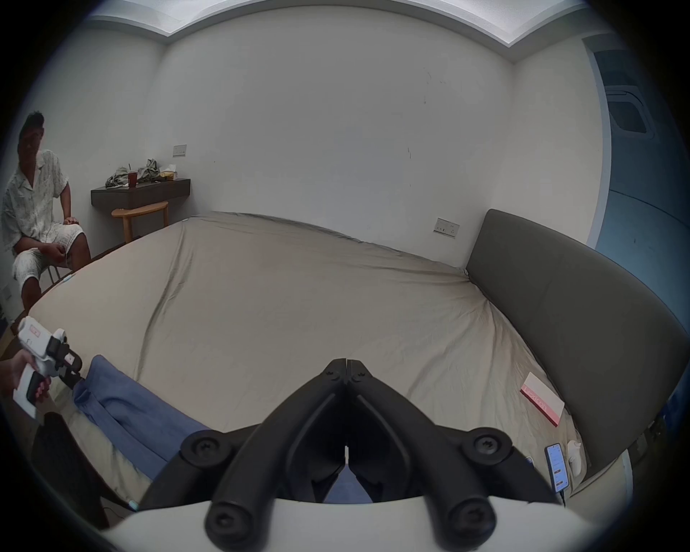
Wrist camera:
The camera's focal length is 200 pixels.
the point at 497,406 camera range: 37.3cm
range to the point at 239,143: 113.4cm
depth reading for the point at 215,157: 117.7cm
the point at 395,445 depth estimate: 5.2cm
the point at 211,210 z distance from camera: 137.1cm
